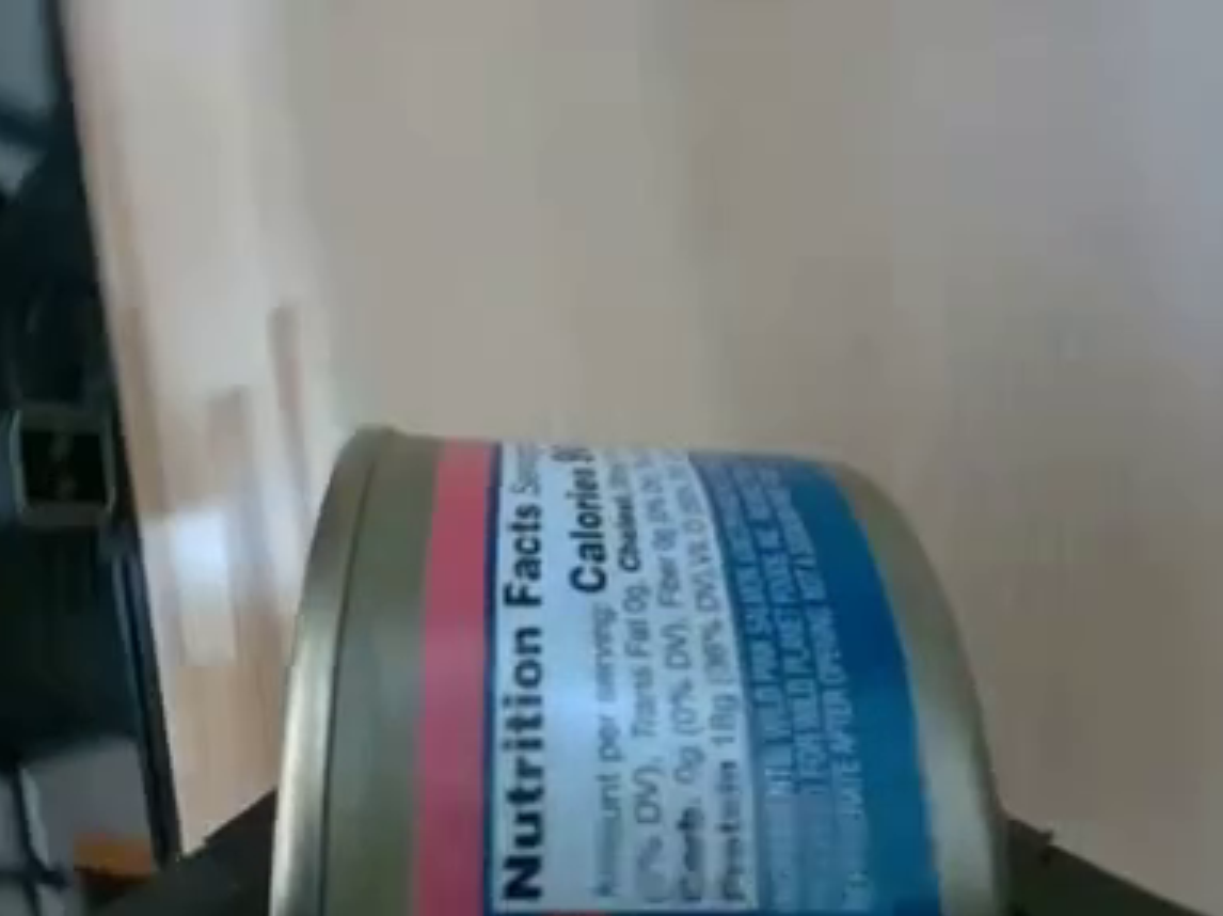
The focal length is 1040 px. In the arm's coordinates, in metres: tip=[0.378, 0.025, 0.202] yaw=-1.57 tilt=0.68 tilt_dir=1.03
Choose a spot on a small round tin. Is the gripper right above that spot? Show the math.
Small round tin: at (629, 799)
Where the gripper would land: (967, 638)
Gap right in the image ≈ 0.023 m, after correcting for the viewing angle (in raw pixels, the point is left of the landing spot)
Gap up in the image ≈ 0.007 m, after correcting for the viewing angle (in raw pixels, the point is below the landing spot)
Image right, in the arm's axes = (cos(yaw), sin(yaw)) = (cos(-1.57), sin(-1.57)) = (0.001, -1.000)
Image up, in the arm's axes = (-sin(yaw), cos(yaw)) = (1.000, 0.001)
Move = gap right × image right + gap up × image up = 0.023 × (0.001, -1.000) + 0.007 × (1.000, 0.001) = (0.007, -0.023) m
Goal = tip + move = (0.378, 0.025) + (0.007, -0.023) = (0.385, 0.002) m
Distance to move = √(0.007² + (-0.023)²) = 0.024 m
Lined up (within 0.02 m)? 0.024 ≥ 0.02, so no
